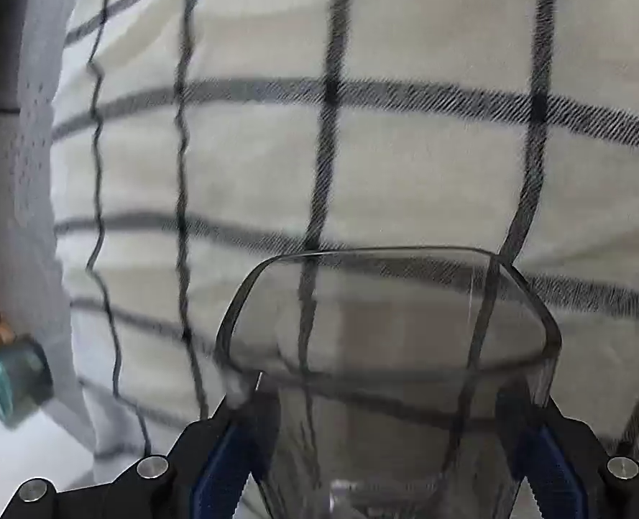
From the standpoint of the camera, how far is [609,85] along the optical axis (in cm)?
10.2

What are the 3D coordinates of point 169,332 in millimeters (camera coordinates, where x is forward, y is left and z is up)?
(213, 76, -36)

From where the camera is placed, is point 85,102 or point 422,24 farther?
point 85,102

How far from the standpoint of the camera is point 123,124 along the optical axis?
19.2 centimetres

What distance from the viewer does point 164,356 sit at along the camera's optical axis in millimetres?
221

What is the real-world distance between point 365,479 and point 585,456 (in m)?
0.048

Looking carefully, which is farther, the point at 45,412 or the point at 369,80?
the point at 45,412

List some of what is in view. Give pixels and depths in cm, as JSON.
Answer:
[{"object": "cream checked cloth", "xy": [453, 95], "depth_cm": 12.5}]

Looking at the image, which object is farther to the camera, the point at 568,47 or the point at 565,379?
the point at 565,379

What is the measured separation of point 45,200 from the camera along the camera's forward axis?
116.4cm

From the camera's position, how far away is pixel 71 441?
1439 mm

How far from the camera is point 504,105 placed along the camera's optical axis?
119mm

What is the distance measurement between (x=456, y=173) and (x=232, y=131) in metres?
0.086

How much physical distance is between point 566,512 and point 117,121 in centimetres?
22.5

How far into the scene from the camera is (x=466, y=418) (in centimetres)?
8.1

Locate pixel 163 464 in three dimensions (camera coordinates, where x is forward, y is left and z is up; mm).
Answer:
(77, 32, -39)

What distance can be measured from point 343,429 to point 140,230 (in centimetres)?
15.7

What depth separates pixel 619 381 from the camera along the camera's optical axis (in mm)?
121
